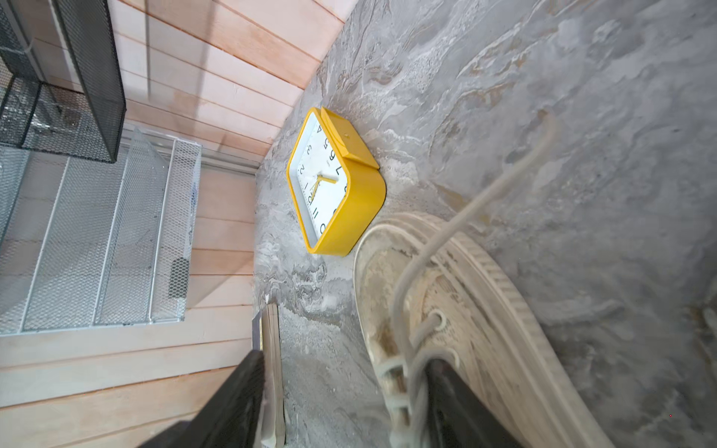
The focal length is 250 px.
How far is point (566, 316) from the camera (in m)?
0.121
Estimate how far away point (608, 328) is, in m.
0.109
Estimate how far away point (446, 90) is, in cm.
19.1
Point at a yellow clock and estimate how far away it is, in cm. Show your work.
Location: (337, 185)
Endpoints: (315, 108), (353, 245)
Size in the image = sqrt((353 - 315)**2 + (245 - 108)**2) = 142 px
True size ~ 15.0 cm
Depth = focal length * true size / size in the image = 250 * 15.0 / 142 = 26.4 cm
